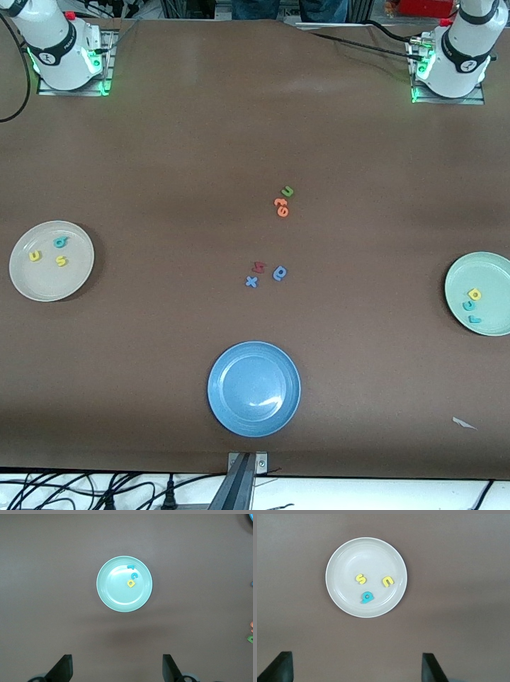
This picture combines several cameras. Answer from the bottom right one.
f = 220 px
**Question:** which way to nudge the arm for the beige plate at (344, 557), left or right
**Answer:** left

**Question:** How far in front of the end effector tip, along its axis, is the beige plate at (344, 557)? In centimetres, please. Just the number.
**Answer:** 38.8

